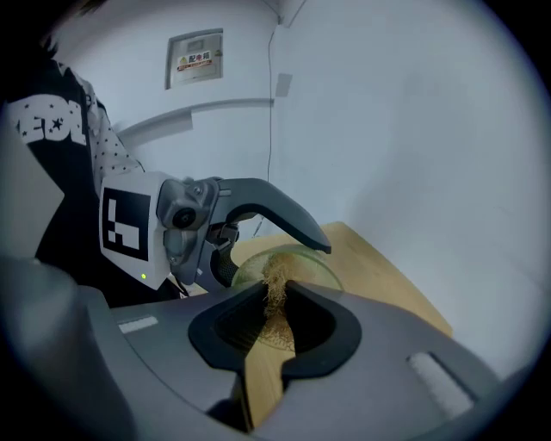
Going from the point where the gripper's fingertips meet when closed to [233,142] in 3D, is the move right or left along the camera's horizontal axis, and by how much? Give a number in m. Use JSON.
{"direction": "left", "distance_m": 0.345}

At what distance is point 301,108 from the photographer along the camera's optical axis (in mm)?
660

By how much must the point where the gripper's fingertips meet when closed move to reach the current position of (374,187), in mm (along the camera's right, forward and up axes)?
(340, 268, 153)

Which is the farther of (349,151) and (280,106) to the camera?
(280,106)

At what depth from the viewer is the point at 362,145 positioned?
380 mm

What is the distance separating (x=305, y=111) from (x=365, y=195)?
0.60m

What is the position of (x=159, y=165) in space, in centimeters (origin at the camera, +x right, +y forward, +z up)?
(-108.0, 92.0, 47.2)

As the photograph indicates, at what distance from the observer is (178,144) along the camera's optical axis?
2.864 feet

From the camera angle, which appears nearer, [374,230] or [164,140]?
[374,230]

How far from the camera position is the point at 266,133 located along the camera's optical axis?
976 millimetres

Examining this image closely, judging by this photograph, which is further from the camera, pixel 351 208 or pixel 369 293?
pixel 351 208

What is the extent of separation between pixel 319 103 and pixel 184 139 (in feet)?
3.45

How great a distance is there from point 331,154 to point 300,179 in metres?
0.34

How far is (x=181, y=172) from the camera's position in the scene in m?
0.99

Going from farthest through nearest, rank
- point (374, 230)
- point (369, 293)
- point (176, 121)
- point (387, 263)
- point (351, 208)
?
1. point (176, 121)
2. point (351, 208)
3. point (374, 230)
4. point (387, 263)
5. point (369, 293)

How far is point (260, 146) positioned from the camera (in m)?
1.02

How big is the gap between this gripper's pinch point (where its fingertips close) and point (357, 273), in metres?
0.36

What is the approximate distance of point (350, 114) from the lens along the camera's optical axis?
0.38 meters

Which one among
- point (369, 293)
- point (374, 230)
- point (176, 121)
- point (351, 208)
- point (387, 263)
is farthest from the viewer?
point (176, 121)

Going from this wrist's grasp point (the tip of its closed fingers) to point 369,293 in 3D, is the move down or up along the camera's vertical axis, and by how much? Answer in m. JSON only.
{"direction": "down", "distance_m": 0.153}

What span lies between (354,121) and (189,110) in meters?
1.17

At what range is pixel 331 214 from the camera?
629 millimetres

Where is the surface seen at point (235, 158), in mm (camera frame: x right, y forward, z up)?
(-348, 1027, 492)

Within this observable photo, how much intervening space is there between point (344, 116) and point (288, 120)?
0.56m

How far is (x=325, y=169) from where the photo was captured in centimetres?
61.3

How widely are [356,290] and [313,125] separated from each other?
76.1 cm

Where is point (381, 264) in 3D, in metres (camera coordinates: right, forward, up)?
(0.346, 0.346, -0.158)
